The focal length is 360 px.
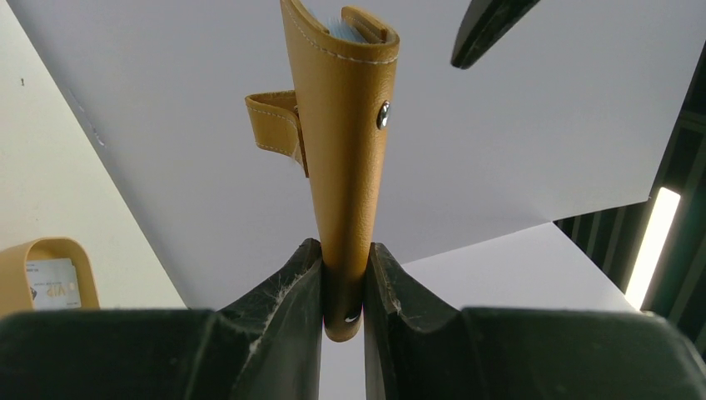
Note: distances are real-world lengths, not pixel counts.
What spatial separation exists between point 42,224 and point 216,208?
311 mm

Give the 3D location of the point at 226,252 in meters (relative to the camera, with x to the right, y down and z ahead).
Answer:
(-0.275, 0.120, 0.800)

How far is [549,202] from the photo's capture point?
2.905 ft

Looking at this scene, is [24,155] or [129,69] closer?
[24,155]

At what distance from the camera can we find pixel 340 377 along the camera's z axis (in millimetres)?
685

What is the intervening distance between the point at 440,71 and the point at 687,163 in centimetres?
252.5

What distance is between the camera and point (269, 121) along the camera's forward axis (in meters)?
0.11

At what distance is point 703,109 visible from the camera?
2.09 metres

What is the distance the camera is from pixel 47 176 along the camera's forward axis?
0.49m

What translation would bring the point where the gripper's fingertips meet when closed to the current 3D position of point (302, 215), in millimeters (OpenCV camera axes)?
(-102, 19, 644)

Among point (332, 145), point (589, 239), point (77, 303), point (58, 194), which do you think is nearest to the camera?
point (332, 145)

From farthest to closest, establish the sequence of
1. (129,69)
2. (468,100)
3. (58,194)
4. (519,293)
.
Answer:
(519,293) > (468,100) > (129,69) > (58,194)

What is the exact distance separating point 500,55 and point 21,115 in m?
0.76

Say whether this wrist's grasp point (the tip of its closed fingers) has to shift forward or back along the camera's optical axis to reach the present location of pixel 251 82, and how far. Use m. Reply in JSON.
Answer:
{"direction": "forward", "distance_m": 0.489}

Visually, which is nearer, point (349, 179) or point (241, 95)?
point (349, 179)

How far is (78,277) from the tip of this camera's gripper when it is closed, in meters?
0.47

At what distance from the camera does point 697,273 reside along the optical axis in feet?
7.87

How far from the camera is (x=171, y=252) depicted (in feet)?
2.54

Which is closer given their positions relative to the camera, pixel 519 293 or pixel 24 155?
pixel 24 155

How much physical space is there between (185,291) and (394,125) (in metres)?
0.60

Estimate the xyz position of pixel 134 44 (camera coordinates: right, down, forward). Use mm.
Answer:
(-349, -249, 575)

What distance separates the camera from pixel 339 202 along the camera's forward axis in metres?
0.09

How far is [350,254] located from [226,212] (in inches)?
27.40

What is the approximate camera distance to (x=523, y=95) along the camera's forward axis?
72.1 centimetres

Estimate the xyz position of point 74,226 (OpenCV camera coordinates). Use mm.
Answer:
(-401, 41, 517)

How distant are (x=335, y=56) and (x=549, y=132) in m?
0.84

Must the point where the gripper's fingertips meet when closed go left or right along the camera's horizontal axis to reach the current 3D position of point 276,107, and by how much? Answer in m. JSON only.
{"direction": "left", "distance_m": 0.019}
